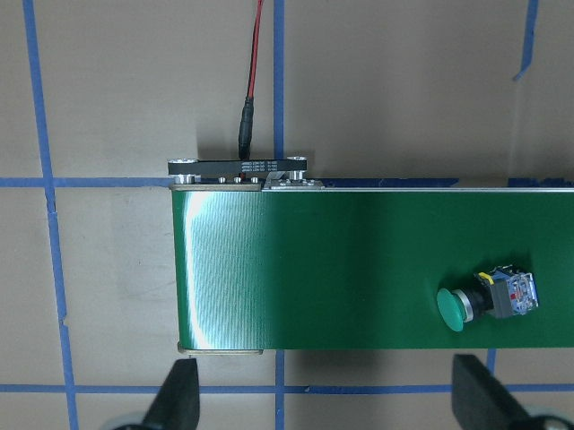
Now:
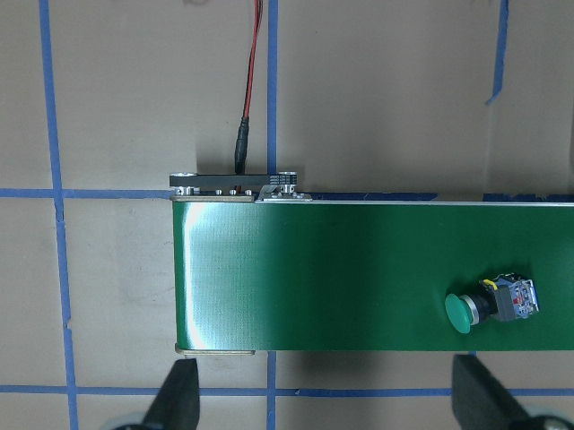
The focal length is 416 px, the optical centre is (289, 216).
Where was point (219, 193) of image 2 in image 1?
[222, 180]
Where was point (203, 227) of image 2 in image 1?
[205, 217]
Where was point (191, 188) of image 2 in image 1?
[192, 176]
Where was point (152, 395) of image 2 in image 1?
[153, 394]
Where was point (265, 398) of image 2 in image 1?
[273, 395]
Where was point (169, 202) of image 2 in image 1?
[169, 191]
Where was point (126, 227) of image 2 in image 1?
[123, 218]
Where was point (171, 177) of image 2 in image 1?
[170, 164]
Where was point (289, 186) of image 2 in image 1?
[298, 172]
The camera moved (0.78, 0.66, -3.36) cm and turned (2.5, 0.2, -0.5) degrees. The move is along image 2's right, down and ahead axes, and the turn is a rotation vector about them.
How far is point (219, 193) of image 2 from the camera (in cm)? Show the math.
In image 1: (222, 180)
Lens distortion: small
Without the rotation = (222, 180) rotated by (-2.5, -0.2, 0.5) degrees = (221, 198)
Parallax in y = 198 - 193 = 5 px, too small to triangulate
Depth: about 40.4 cm
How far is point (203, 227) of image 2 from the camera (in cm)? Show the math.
In image 1: (205, 217)
Lens distortion: small
Without the rotation = (205, 217) rotated by (-2.5, -0.2, 0.5) degrees = (203, 234)
Parallax in y = 234 - 227 = 7 px, too small to triangulate
Depth: about 39.7 cm
